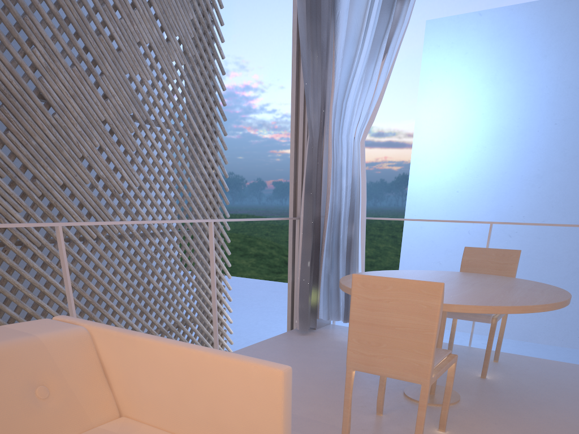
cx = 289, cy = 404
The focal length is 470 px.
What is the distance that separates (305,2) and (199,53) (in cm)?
274

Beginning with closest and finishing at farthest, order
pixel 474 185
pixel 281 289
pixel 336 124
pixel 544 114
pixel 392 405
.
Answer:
pixel 392 405, pixel 336 124, pixel 544 114, pixel 474 185, pixel 281 289

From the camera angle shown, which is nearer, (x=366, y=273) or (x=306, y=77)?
(x=366, y=273)

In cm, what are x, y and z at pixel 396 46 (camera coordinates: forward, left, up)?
(167, -38, 128)

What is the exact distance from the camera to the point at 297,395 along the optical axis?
143 cm

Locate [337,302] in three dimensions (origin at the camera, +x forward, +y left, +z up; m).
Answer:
(2.09, -0.22, 0.45)

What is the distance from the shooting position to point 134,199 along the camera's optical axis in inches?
134

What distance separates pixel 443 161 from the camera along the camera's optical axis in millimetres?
7216

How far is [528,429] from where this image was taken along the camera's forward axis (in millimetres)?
1239

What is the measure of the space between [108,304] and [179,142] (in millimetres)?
1431

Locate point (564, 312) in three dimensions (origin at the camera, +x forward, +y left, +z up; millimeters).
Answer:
(6991, -4125, 1379)

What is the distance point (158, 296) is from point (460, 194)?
18.3 feet

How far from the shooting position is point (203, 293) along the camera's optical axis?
4260 mm

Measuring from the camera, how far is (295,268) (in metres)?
2.12

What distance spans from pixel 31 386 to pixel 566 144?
25.7 feet

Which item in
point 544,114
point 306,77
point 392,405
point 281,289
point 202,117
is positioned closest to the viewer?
point 392,405

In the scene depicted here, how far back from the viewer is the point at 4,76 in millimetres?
2400

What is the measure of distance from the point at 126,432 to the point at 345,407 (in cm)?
54

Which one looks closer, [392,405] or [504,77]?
[392,405]

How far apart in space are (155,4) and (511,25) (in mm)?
5508

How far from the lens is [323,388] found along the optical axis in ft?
4.88

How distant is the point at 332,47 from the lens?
1.78 metres

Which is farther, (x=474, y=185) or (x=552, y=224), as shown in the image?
(x=474, y=185)
